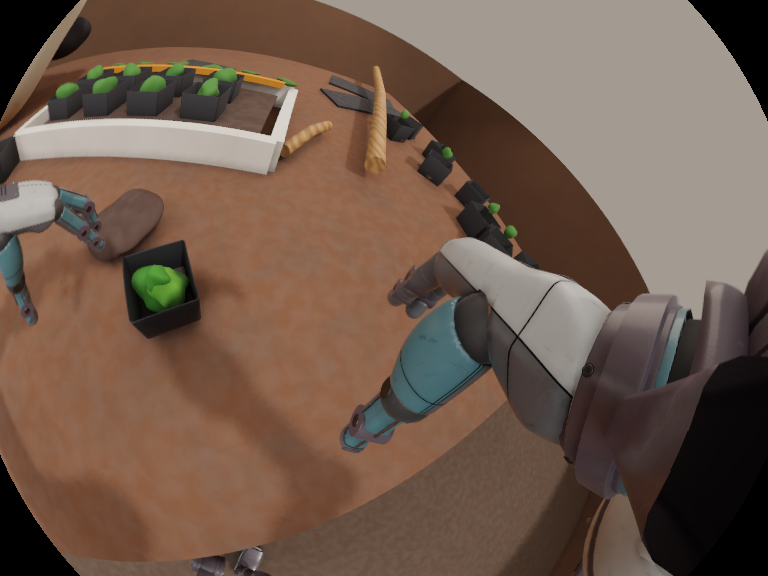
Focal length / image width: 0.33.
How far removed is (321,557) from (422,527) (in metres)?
0.630

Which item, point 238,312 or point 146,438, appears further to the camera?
point 238,312

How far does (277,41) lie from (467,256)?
3846 mm

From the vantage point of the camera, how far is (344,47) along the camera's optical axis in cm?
231.5

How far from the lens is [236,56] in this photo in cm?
132.7

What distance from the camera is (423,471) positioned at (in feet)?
4.081

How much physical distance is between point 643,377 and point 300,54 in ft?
13.056

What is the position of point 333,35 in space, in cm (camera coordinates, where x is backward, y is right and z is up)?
(-209.1, -66.8, 334.1)

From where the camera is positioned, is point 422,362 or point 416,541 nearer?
point 422,362

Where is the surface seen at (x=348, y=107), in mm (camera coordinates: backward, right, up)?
(-1493, -257, 1308)

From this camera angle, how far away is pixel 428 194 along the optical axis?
1.310m

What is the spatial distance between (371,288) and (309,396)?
1.185 feet

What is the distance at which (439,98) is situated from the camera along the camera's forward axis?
360.0 centimetres

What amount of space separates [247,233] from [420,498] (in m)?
1.610

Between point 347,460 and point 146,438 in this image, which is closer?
point 146,438

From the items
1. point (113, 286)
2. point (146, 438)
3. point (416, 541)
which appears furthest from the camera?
point (416, 541)

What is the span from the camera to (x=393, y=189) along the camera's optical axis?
1.132m

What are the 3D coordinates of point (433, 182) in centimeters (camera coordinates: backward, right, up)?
(-143.3, 30.3, 64.6)

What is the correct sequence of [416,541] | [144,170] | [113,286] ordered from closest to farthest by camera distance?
[113,286] → [144,170] → [416,541]

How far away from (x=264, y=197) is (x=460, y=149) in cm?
391.8

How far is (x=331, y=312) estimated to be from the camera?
62.6 centimetres

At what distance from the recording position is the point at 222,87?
623mm

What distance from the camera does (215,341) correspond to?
0.435 metres
